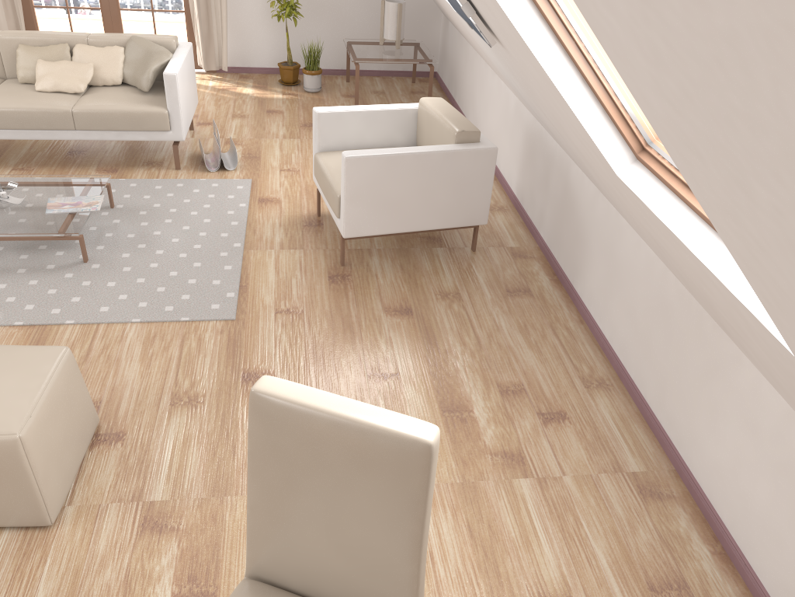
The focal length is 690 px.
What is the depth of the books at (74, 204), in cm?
364.6
